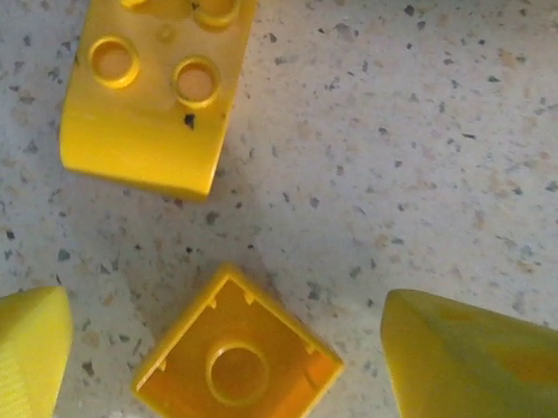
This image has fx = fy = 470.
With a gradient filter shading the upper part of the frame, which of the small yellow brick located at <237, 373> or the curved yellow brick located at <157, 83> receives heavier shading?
the curved yellow brick

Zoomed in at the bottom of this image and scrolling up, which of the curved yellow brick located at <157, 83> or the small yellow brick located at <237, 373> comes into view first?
the small yellow brick

